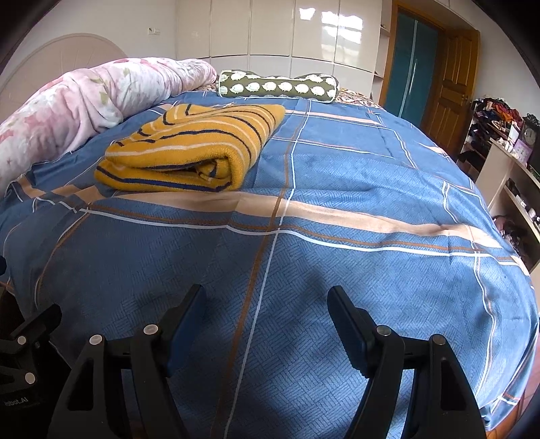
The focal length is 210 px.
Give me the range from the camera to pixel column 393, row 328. Roughly 4.5in.
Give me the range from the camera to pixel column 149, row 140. Roughly 7.8in.
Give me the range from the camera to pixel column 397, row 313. Roughly 4.8in.
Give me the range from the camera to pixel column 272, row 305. Roughly 5.1in.
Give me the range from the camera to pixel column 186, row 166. Roughly 7.6in.
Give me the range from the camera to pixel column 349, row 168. Roughly 9.6in.
